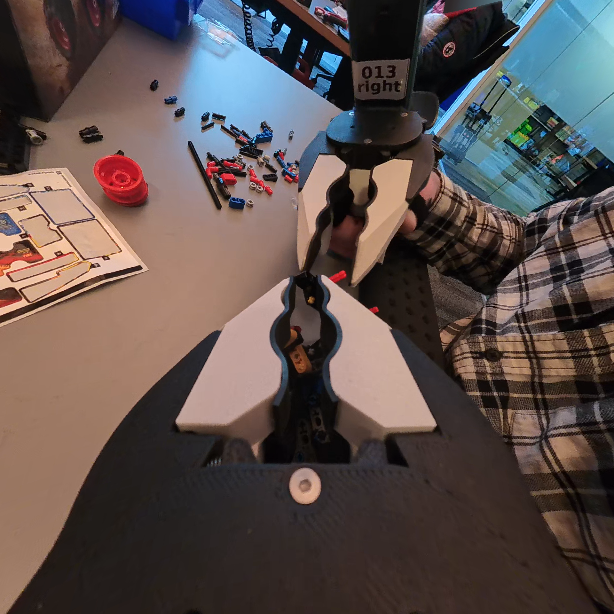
Query: Give the depth of the spot at pixel <610, 30> relative to the camera. [m] Answer in JSON.
Result: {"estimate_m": 1.88}
Query: Length of the straight line joining the spot at pixel <610, 30> and the spot at pixel <546, 115> in m? Answer in JSON.
Result: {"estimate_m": 1.46}
Query: hey which is further back, the spot at pixel <192, 547> or the spot at pixel <590, 13>
Answer in JSON.
Result: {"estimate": "spot at pixel <590, 13>"}
Query: i need the depth for the spot at pixel <546, 115>
[m] Answer in JSON.
Result: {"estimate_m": 3.14}
Query: Between the spot at pixel <462, 184> and the spot at pixel <192, 547>, how far is it in m? Answer in JSON.
Result: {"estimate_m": 4.06}
